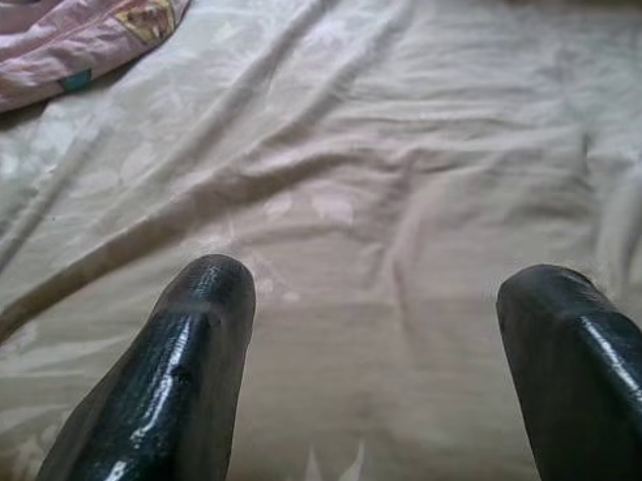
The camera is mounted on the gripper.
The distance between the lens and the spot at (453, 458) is 10.5 inches.
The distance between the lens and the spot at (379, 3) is 25.1 inches.
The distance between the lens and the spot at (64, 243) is 15.2 inches.
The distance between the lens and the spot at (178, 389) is 2.4 inches.
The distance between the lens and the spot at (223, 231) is 15.2 inches.
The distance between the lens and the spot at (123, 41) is 22.0 inches.
